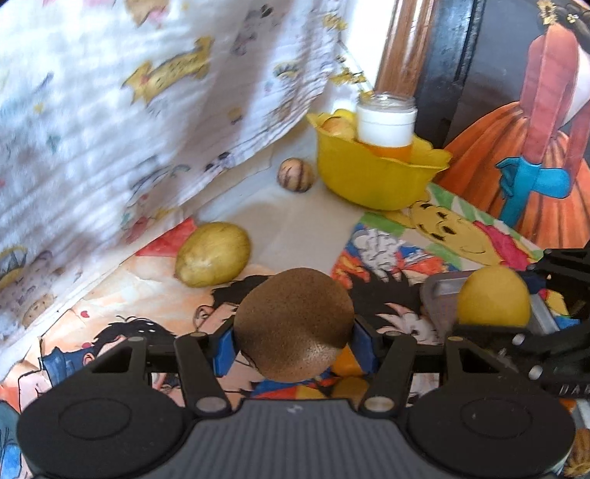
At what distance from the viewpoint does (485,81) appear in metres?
0.511

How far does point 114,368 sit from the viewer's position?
0.233ft

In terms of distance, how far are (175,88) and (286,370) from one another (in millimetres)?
159

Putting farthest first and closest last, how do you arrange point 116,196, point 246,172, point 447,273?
point 246,172
point 447,273
point 116,196

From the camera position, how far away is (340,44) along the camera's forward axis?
0.356 metres

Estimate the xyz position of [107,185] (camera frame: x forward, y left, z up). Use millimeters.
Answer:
(128, 101, 30)

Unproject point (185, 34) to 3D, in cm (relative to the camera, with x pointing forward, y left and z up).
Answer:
(11.8, 6.0, 11.3)

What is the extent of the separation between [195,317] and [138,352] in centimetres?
14.7

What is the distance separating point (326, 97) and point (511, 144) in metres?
0.512

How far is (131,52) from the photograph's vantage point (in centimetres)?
9.6

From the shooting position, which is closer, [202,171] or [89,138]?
[89,138]

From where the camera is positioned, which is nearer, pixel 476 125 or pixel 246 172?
pixel 246 172

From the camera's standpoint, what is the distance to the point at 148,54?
0.348 feet

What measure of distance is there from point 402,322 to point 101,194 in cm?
26.4

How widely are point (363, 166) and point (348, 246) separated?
0.102 meters

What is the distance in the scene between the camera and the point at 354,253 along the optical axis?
320 mm

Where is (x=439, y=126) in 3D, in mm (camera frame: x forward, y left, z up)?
(636, -376, 299)

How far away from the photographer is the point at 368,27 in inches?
16.09

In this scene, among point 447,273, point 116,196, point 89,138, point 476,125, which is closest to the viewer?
point 89,138

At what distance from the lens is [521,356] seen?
0.373 ft

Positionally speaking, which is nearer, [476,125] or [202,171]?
[202,171]

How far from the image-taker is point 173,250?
262 millimetres

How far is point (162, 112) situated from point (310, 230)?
0.768ft
